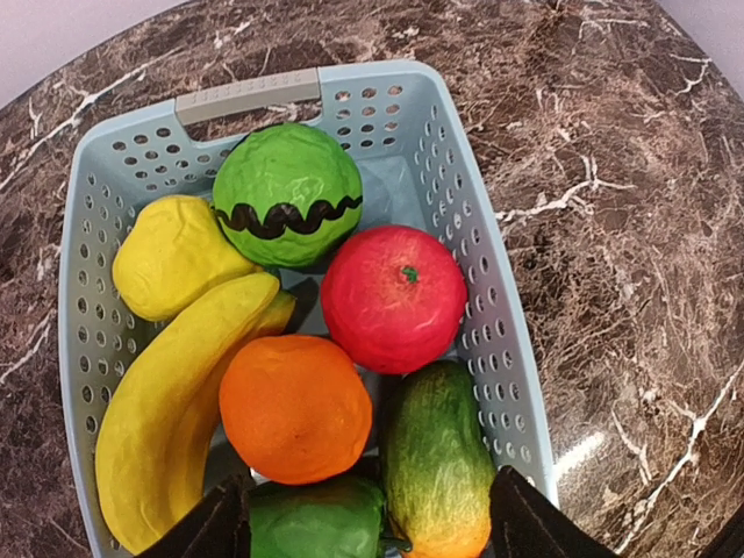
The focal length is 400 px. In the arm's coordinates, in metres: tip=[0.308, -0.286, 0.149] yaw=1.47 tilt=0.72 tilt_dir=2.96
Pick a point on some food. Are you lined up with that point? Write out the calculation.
Food: pixel (392, 297)
Where the gripper would land, going straight down: (359, 453)
Gap right in the image ≈ 0.015 m
Gap up in the image ≈ 0.069 m
Image right, in the arm's axes = (cos(yaw), sin(yaw)) = (cos(1.47), sin(1.47)) = (0.101, 0.995)
Image up, in the arm's axes = (-sin(yaw), cos(yaw)) = (-0.995, 0.101)
Move = gap right · image right + gap up · image up = 0.015 · (0.101, 0.995) + 0.069 · (-0.995, 0.101) = (-0.067, 0.022) m
Goal = tip + move = (0.308, -0.286) + (-0.067, 0.022) = (0.241, -0.264) m
Length of the move = √((-0.067)² + 0.022²) = 0.071 m
Lined up (within 0.02 m)? 0.071 ≥ 0.02, so no
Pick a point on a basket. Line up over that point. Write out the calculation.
Basket: pixel (494, 291)
Where the gripper would land, going straight down: (359, 453)
Gap right in the image ≈ 0.062 m
Gap up in the image ≈ 0.071 m
Image right, in the arm's axes = (cos(yaw), sin(yaw)) = (cos(1.47), sin(1.47)) = (0.101, 0.995)
Image up, in the arm's axes = (-sin(yaw), cos(yaw)) = (-0.995, 0.101)
Move = gap right · image right + gap up · image up = 0.062 · (0.101, 0.995) + 0.071 · (-0.995, 0.101) = (-0.064, 0.069) m
Goal = tip + move = (0.308, -0.286) + (-0.064, 0.069) = (0.244, -0.217) m
Length of the move = √((-0.064)² + 0.069²) = 0.094 m
Lined up before the move (within 0.02 m)? 0.094 ≥ 0.02, so no
